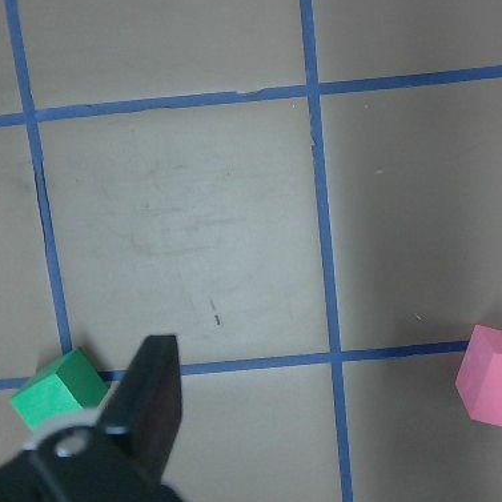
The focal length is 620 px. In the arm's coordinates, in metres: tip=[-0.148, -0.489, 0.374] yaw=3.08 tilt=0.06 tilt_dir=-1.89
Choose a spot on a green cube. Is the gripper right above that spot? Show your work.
Green cube: at (68, 385)
Spot straight below the gripper: (338, 175)
Offset right in the picture ≈ -0.226 m
Offset up in the picture ≈ -0.168 m
Picture right, in the arm's axes = (cos(yaw), sin(yaw)) = (cos(3.08), sin(3.08)) = (-0.998, 0.062)
Picture up, in the arm's axes = (-sin(yaw), cos(yaw)) = (-0.062, -0.998)
Move = offset right · picture right + offset up · picture up = -0.226 · (-0.998, 0.062) + (-0.168) · (-0.062, -0.998) = (0.236, 0.154) m
Target = tip + move = (-0.148, -0.489) + (0.236, 0.154) = (0.088, -0.335) m
Distance to move = √(0.236² + 0.154²) = 0.282 m
Lined up (within 0.02 m)? 0.282 ≥ 0.02, so no
